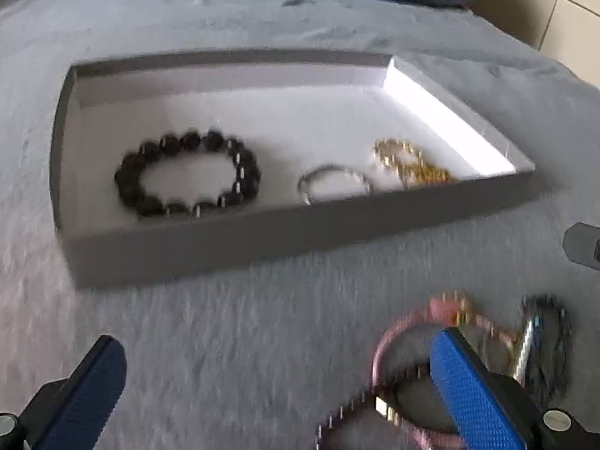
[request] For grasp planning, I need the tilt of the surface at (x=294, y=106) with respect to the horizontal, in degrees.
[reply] 2°
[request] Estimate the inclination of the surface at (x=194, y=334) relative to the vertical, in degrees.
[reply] 90°
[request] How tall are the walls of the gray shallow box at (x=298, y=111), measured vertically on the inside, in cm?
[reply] 3.3 cm
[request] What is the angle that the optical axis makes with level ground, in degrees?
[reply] 41°
